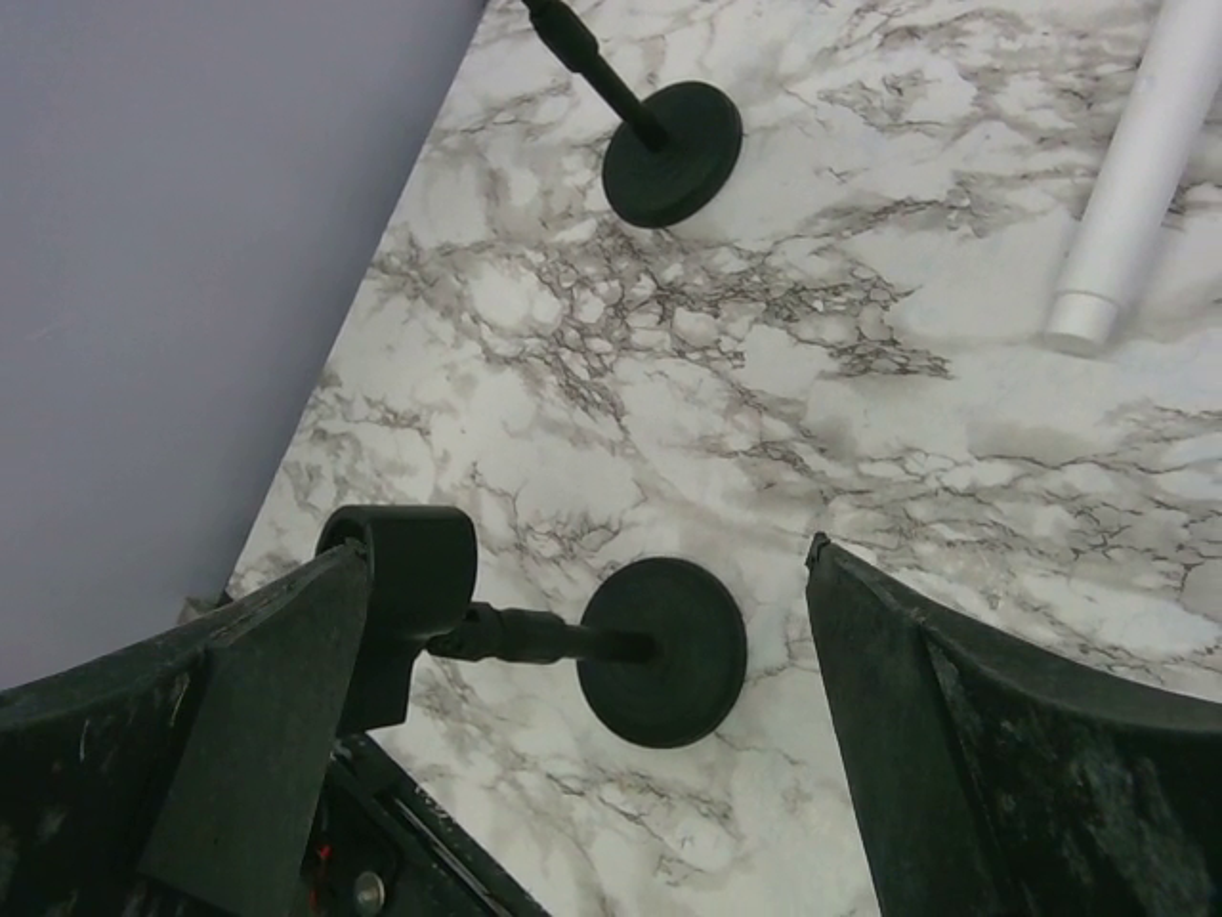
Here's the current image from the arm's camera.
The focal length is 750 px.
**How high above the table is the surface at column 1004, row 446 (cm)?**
Around 0.0 cm

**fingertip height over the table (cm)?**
Around 28.0 cm

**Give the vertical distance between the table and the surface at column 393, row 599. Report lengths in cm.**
Around 23.9 cm

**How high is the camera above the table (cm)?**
Around 40.1 cm

